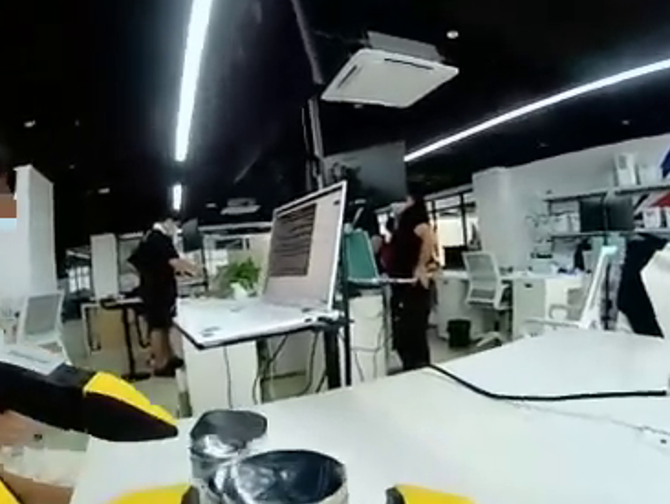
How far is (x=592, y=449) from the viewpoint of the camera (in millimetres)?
314

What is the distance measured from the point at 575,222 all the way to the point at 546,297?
2555 millimetres

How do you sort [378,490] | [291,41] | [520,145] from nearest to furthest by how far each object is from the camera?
[378,490] < [291,41] < [520,145]

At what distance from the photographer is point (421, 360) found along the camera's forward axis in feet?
7.961

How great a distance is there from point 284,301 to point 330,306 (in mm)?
193

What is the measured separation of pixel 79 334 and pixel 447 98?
5688 mm

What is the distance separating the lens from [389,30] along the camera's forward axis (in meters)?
2.898

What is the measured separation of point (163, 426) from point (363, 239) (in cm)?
185.6

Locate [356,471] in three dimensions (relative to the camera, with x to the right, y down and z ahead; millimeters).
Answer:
(26, 221, 347)

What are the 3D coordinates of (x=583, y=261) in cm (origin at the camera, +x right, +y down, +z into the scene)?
(309.6, -2.0, 410.0)

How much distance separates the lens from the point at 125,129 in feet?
13.078

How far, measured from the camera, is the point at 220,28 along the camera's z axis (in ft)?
8.785

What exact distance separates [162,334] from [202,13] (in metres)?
3.066

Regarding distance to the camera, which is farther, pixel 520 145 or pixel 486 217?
pixel 486 217

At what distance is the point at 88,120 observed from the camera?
139.01 inches

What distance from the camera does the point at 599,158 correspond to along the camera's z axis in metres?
4.369

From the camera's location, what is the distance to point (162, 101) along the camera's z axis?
3604 mm

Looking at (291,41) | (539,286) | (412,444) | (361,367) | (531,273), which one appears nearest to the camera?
(412,444)

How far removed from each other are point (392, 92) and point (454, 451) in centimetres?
352.2

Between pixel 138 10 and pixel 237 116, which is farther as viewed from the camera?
pixel 138 10

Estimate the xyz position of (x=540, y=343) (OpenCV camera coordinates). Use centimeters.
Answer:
(51.3, 20.2, 83.6)

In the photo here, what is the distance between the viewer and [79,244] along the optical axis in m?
4.910

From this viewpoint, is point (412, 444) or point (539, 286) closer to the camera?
point (412, 444)
